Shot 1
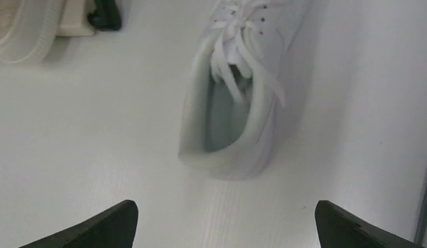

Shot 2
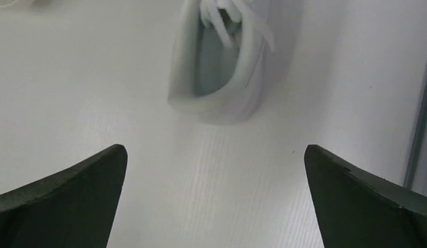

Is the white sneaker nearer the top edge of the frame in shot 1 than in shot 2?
no
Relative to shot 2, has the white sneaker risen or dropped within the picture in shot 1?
dropped
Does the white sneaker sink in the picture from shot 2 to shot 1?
yes
